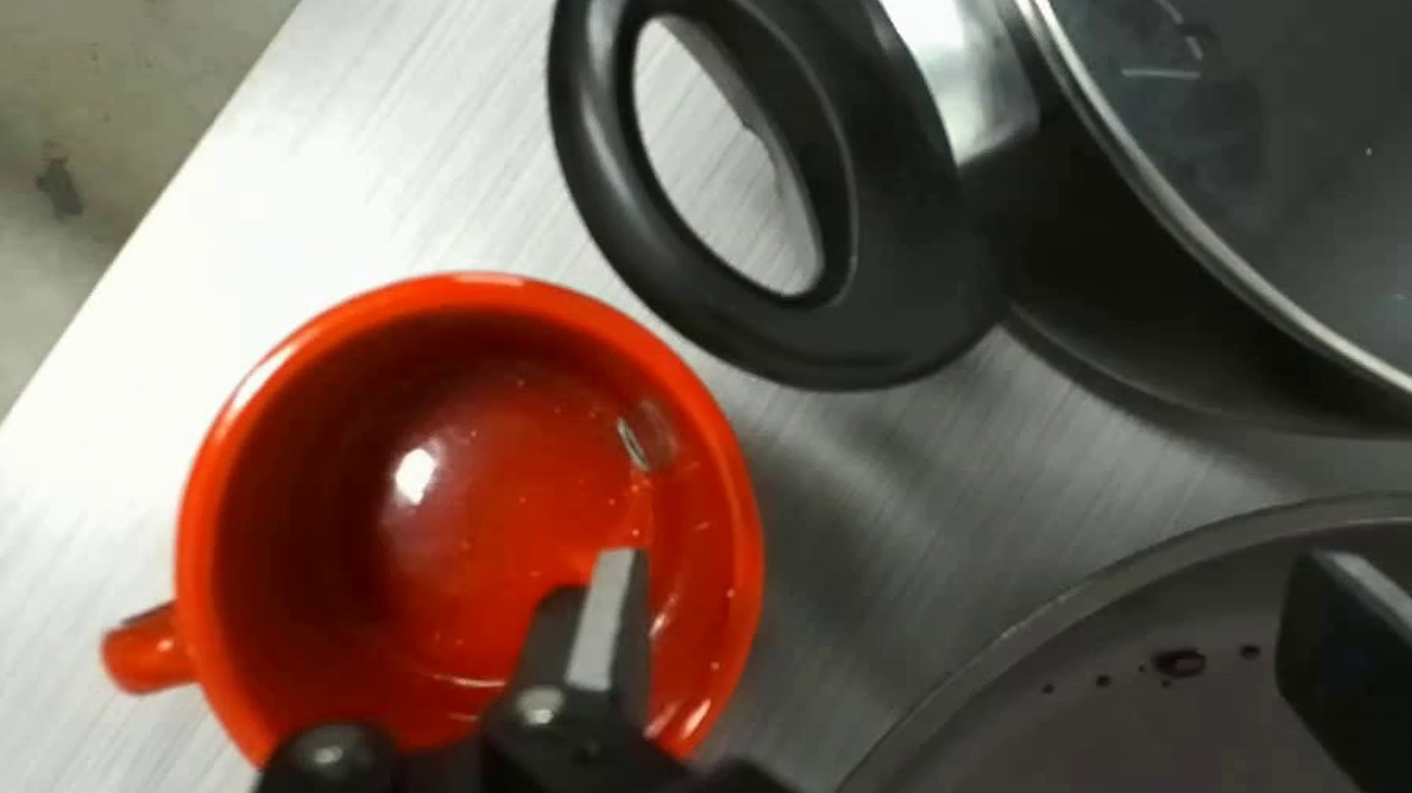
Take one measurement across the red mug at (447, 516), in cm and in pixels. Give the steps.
Actual size ≈ 8.7 cm
Edge pixels: (179, 523), (755, 508)
Size in the image = √((755 − 179)² + (523 − 508)²) = 576 px
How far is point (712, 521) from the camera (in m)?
0.197
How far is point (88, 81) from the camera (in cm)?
111.5
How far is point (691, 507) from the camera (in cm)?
21.5
